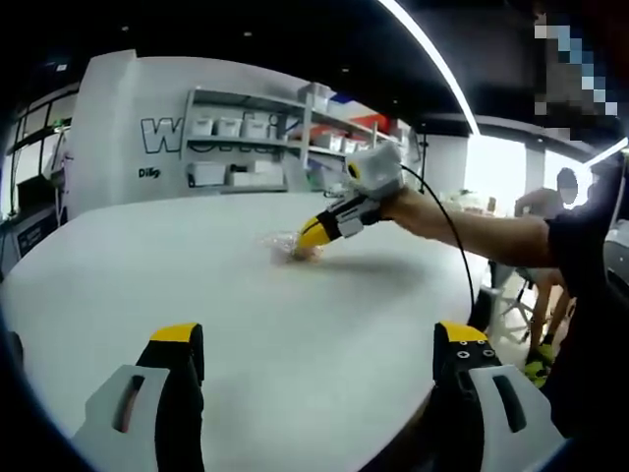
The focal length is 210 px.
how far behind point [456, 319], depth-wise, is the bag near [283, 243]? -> Something like 13.9 cm.
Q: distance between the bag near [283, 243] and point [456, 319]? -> That's roughly 28.1 cm.
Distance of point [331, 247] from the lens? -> About 41.6 cm.
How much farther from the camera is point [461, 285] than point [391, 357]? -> Close to 13.0 cm.
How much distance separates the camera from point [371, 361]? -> About 15.0 cm.
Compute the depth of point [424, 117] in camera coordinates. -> 409.6 cm from the camera.
